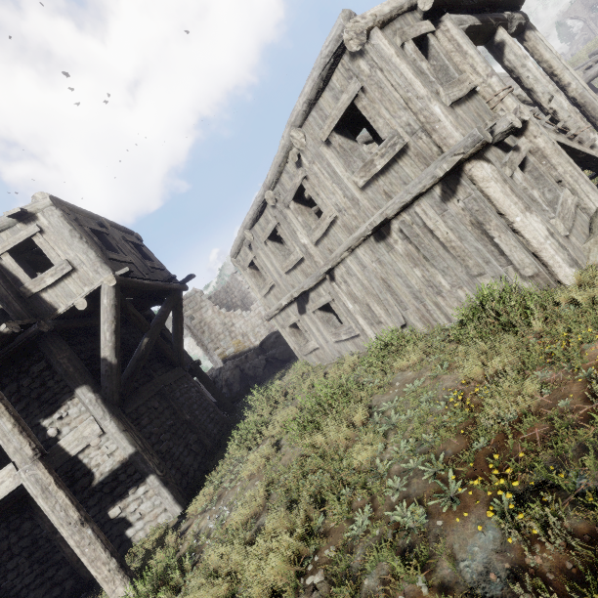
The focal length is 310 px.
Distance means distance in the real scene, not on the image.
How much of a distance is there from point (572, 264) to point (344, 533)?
4.88 meters

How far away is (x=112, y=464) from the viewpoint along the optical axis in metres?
7.96

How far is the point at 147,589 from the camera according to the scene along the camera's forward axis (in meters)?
4.81

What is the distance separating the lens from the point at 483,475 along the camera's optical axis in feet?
9.81

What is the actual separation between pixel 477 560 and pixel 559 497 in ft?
2.55

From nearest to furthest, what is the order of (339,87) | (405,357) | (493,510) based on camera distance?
(493,510), (339,87), (405,357)

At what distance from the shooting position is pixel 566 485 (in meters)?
2.42

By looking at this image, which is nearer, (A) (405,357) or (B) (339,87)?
(B) (339,87)

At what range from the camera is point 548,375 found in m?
3.51

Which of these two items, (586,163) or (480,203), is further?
(586,163)

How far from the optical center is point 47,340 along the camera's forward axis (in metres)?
8.04

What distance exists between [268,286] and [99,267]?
5.24 meters

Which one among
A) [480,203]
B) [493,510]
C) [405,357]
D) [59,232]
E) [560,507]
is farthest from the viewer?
[59,232]

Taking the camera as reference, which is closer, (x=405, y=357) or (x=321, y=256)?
(x=405, y=357)

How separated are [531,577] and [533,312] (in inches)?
132

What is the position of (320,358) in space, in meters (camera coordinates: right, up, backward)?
(0.82, -2.13, -11.37)

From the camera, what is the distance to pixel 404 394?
5.42 m

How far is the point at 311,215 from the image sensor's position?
829cm

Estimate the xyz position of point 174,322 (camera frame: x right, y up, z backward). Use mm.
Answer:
(-5013, -949, -12739)

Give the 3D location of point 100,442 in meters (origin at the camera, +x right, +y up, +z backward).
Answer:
(-4.97, -3.58, -7.99)

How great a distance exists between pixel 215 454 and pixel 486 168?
10721 mm

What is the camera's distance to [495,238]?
5035 millimetres

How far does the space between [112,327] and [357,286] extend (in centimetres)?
639
